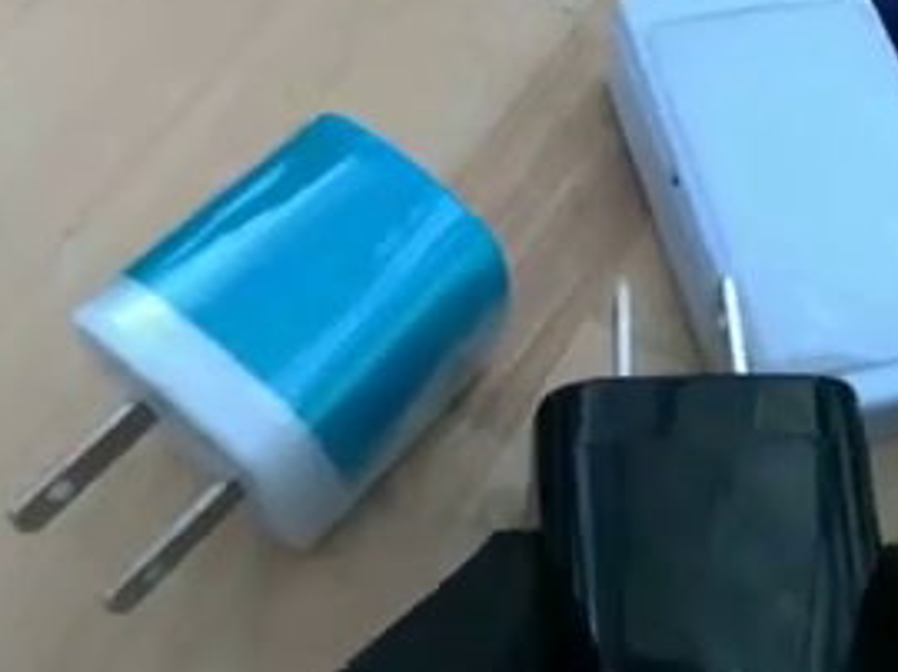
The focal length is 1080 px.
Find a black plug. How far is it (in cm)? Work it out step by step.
Location: (706, 583)
Opposite edges: (545, 551), (880, 538)
Apparent span = sqrt((880 - 545)**2 + (551 - 538)**2) = 335 px
Physical span ~ 3.0 cm
Distance from the camera = focal length * physical span / apparent span = 1080 * 3.0 / 335 = 9.7 cm
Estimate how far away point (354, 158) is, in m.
0.110
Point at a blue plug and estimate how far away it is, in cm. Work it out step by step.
Location: (297, 317)
Opposite edges: (136, 261), (367, 492)
Apparent span = sqrt((367 - 136)**2 + (492 - 261)**2) = 327 px
Physical span ~ 3.1 cm
Distance from the camera = focal length * physical span / apparent span = 1080 * 3.1 / 327 = 10.2 cm
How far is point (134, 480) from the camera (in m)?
0.124
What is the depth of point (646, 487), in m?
0.096
